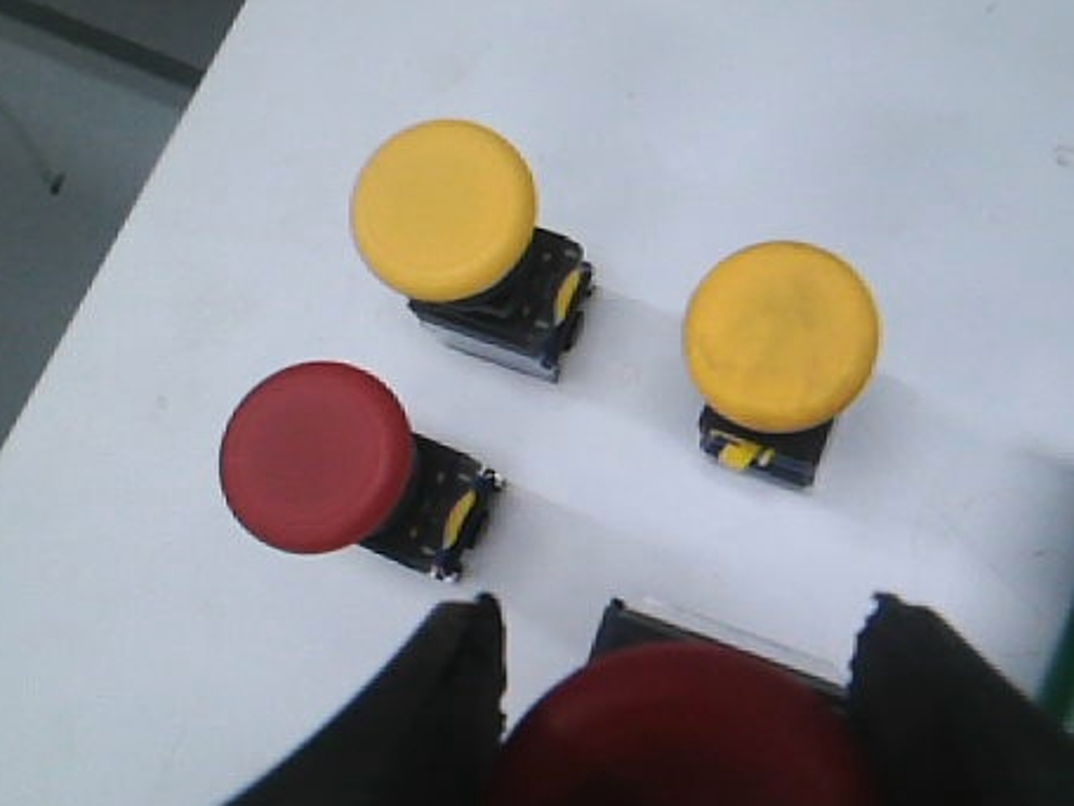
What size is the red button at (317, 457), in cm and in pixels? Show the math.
Real size ~ 3.8 cm
Endpoints: (317, 361), (317, 552)
Size in the image = 552 - 361 = 191 px
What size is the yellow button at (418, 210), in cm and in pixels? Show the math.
Real size ~ 3.8 cm
Endpoints: (352, 210), (535, 210)
Size in the image = 535 - 352 = 183 px
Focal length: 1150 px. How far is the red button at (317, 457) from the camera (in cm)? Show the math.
Distance from the camera = focal length * real size / size in the image = 1150 * 3.8 / 191 = 22.9 cm
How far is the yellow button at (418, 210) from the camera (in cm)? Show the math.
Distance from the camera = focal length * real size / size in the image = 1150 * 3.8 / 183 = 23.9 cm
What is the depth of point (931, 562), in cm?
28.6
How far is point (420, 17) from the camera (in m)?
0.332
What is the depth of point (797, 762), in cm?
11.0
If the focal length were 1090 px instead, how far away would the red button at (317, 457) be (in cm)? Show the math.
Distance from the camera = focal length * real size / size in the image = 1090 * 3.8 / 191 = 21.7 cm
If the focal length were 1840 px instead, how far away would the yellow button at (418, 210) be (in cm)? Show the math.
Distance from the camera = focal length * real size / size in the image = 1840 * 3.8 / 183 = 38.2 cm
